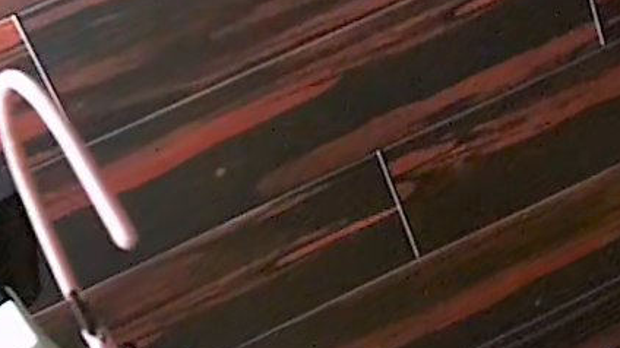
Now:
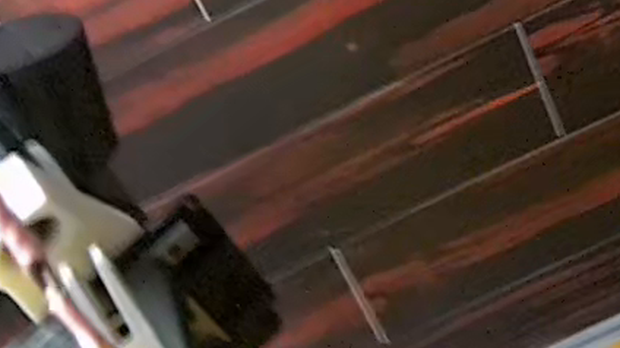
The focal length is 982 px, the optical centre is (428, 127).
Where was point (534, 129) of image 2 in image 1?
[392, 250]
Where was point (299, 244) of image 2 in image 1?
out of view
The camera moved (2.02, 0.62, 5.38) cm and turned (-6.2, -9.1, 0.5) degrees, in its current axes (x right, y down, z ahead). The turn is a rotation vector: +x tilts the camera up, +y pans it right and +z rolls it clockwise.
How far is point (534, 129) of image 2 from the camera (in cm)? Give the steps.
Match in image 1: (392, 250)
Lens distortion: small, but non-square pixels can throw off triangulation
Depth by eye ≈ 87.2 cm
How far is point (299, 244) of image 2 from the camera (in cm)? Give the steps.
Match in image 1: out of view, so can't triangulate
Depth by eye ≈ 89.6 cm
